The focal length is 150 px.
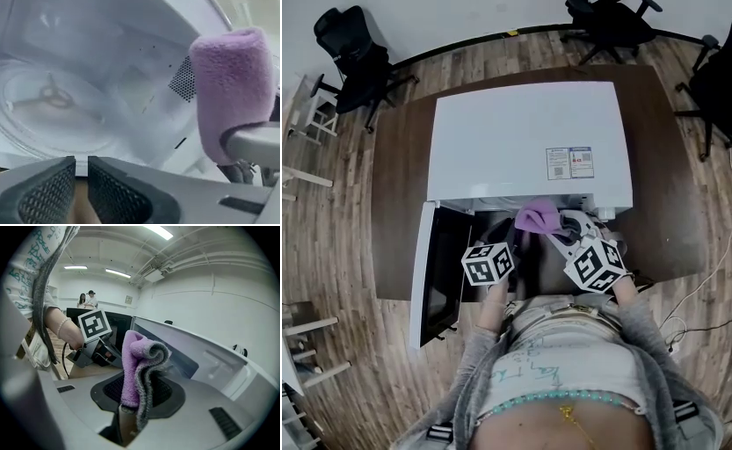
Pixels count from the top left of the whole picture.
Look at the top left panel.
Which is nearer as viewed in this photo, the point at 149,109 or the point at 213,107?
the point at 213,107

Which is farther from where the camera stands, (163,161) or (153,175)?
(163,161)

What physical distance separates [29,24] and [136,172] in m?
0.346

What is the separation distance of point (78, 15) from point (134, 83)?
19.6cm

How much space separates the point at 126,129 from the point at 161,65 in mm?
131

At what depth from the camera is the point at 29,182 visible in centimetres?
6.1

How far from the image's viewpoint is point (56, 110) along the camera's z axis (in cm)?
20.4

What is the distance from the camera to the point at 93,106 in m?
0.286

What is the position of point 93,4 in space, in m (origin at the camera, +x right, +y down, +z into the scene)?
(-0.082, -0.223, 0.250)

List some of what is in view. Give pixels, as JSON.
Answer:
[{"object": "glass plate", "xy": [45, 107]}]

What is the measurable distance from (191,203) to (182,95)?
183mm

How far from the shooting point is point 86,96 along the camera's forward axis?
0.302 meters

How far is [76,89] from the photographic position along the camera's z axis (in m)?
0.300

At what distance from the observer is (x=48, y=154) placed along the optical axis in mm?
141

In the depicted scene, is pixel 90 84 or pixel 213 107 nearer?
pixel 213 107

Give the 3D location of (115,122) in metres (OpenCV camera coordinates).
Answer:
(-0.045, 0.021, 0.288)

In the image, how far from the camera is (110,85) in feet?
1.200

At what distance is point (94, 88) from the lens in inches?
14.15
